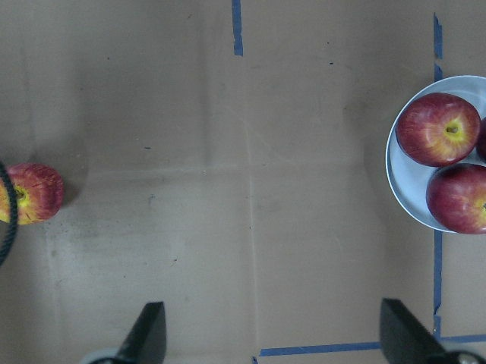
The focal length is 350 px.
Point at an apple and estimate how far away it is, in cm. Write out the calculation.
Location: (437, 128)
Opposite edges: (429, 165), (445, 93)
Apparent size = sqrt((445 - 429)^2 + (165 - 93)^2) = 74 px
Real size: about 7.5 cm
Depth = focal length * real size / apparent size = 350 * 7.5 / 74 = 35.5 cm
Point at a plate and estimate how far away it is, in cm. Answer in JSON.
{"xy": [408, 177], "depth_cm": 42.2}
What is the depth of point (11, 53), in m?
0.404
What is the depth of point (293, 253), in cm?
43.8
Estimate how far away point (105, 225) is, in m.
0.429
